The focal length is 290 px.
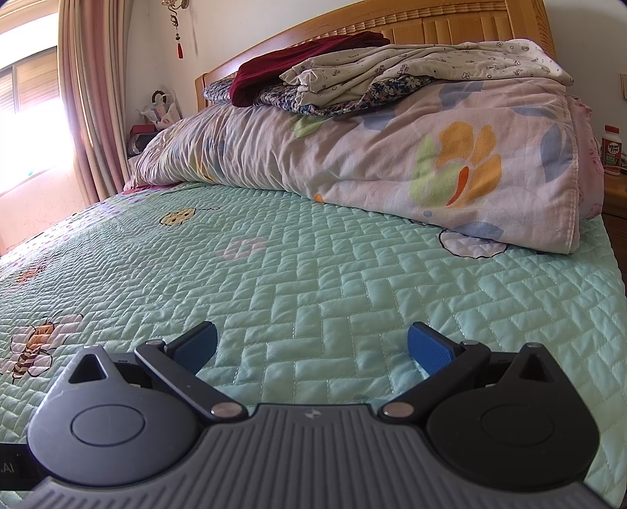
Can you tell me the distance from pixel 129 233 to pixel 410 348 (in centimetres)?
52.0

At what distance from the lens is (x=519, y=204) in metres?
0.190

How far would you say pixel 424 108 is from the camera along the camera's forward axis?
277 mm

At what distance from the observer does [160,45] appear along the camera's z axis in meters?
1.735

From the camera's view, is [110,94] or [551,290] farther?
[110,94]

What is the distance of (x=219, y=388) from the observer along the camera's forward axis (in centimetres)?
13.5

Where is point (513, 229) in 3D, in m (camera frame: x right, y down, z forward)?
(0.160, -0.021, 0.196)

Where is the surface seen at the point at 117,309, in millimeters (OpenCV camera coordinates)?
(-180, 50, 222)

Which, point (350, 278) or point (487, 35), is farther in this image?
point (487, 35)

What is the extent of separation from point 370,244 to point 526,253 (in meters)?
0.135

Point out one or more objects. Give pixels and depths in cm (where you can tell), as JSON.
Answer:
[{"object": "white bottle", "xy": [612, 150]}, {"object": "rolled floral duvet", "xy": [412, 156], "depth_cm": 27.4}, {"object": "white patterned garment", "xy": [412, 66], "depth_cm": 28.7}, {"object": "wooden headboard", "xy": [450, 23], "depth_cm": 53.9}, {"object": "bedspread", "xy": [352, 274], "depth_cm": 21.0}]

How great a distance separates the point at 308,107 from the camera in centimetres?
35.7

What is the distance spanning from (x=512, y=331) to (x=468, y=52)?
1.357 ft

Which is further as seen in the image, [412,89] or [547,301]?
[412,89]

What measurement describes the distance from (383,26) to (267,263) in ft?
2.823

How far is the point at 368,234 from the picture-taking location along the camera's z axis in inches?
10.50

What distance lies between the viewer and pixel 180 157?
682 mm

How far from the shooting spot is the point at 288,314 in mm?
182
